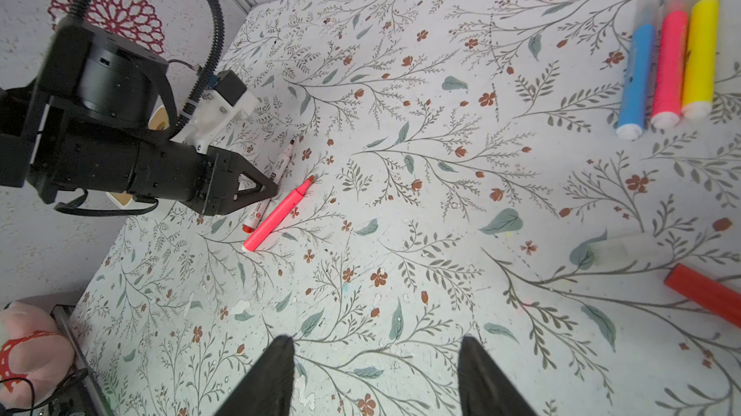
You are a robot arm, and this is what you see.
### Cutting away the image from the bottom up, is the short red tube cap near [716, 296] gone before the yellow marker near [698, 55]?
yes

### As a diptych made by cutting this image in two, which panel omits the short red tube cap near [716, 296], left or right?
left

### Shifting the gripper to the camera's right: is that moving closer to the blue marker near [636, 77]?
yes

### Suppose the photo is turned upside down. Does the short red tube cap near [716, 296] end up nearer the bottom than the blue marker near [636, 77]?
no

